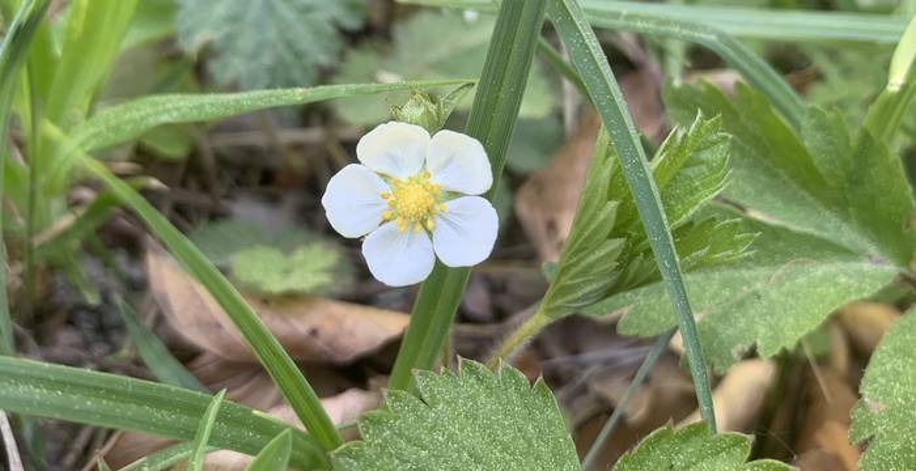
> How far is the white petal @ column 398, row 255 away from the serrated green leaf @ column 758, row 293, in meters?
0.042
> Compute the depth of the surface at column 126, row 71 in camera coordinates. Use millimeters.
206
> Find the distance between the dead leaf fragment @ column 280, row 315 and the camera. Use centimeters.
17.6
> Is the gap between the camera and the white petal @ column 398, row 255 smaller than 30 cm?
yes
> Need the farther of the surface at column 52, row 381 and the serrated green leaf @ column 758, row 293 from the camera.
serrated green leaf @ column 758, row 293
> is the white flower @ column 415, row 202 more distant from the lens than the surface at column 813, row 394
no
